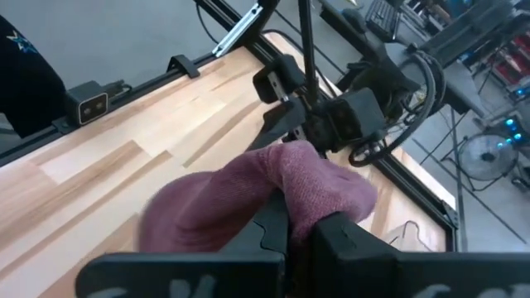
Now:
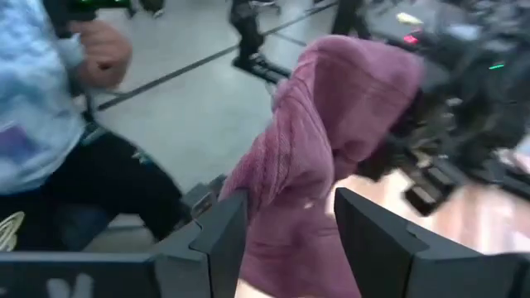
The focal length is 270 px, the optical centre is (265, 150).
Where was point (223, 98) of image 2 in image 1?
[146, 13]
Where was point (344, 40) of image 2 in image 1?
moved
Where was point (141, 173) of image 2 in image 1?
[17, 62]
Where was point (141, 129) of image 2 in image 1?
[25, 13]
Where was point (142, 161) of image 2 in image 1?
[20, 47]
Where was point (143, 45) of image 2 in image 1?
out of view
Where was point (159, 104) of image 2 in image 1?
out of view
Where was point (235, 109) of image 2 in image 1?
[158, 30]
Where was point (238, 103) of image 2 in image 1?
[162, 25]
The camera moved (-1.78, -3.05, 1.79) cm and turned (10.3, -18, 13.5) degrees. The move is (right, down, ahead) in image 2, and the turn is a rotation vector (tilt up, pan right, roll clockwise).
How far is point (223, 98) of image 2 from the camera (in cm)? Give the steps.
Match in image 1: (146, 13)
Lens distortion: small
Without the rotation = (146, 13) rotated by (-10.3, 18, -13.5) degrees = (223, 96)
Shift in y = 96 − 98 = -2 px, too small to triangulate
Estimated depth ≈ 214.6 cm
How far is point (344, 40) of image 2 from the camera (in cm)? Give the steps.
Match in image 1: it moved, so can't triangulate
Estimated depth ≈ 16.3 cm
